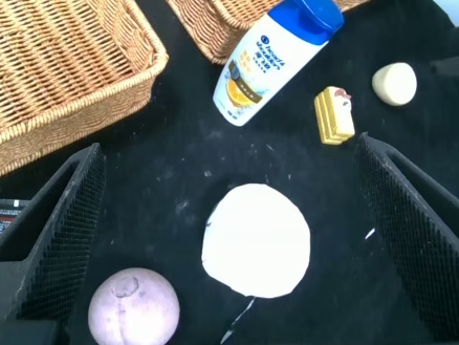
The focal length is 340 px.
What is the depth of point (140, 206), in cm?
32.1
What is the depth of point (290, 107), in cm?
43.0
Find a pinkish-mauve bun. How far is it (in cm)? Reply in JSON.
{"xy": [135, 310], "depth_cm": 24.2}
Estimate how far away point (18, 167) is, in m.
0.294
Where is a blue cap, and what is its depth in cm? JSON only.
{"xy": [307, 14], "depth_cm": 25.7}
